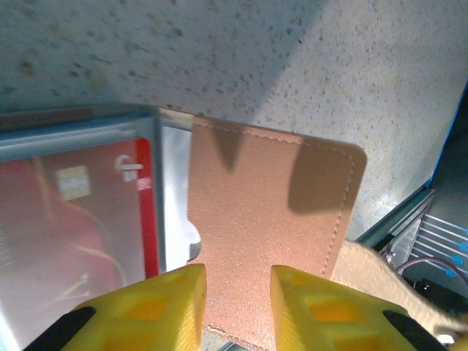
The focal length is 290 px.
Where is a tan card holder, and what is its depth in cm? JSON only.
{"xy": [272, 194], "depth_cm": 9.8}
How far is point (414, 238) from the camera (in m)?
0.648
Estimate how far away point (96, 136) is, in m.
0.092
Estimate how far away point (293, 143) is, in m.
0.090
